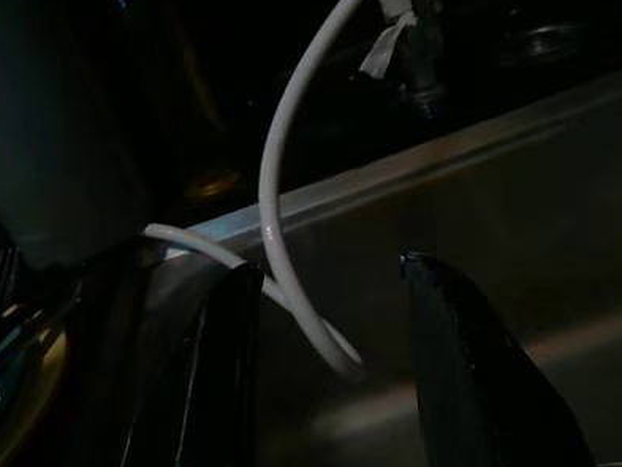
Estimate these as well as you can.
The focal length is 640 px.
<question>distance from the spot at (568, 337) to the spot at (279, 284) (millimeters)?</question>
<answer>312 millimetres</answer>
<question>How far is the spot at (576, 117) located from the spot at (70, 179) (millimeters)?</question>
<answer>379 millimetres</answer>
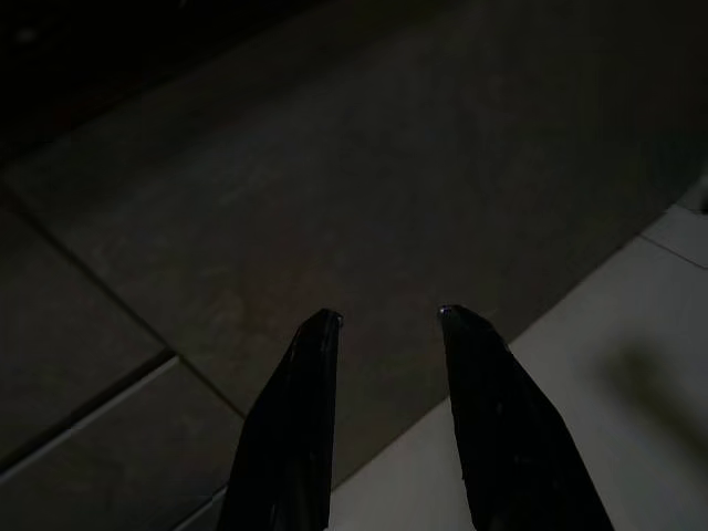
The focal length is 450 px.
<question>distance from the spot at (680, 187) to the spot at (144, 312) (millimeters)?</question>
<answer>1085 millimetres</answer>
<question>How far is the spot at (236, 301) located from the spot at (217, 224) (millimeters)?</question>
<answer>83 millimetres</answer>
